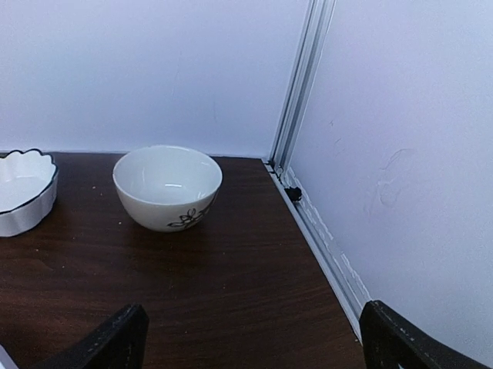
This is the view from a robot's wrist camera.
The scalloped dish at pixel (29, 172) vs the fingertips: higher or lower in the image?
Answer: Higher.
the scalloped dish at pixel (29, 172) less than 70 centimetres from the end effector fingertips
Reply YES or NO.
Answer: YES.
